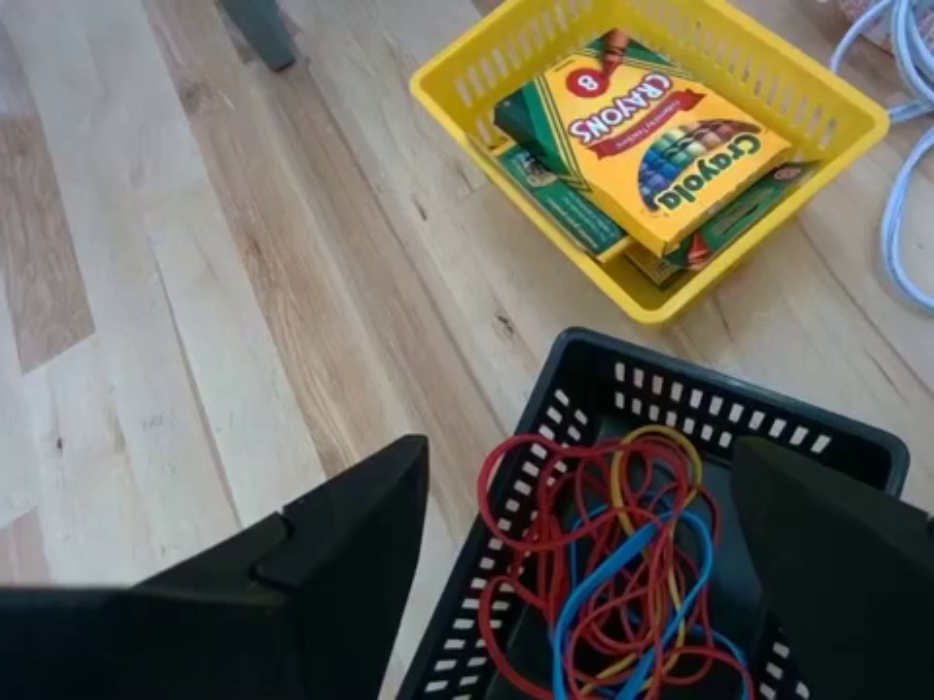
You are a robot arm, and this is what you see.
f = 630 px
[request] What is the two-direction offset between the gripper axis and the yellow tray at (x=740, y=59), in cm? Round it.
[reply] 8 cm right and 8 cm up.
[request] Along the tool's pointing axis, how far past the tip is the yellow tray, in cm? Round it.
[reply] Approximately 18 cm.
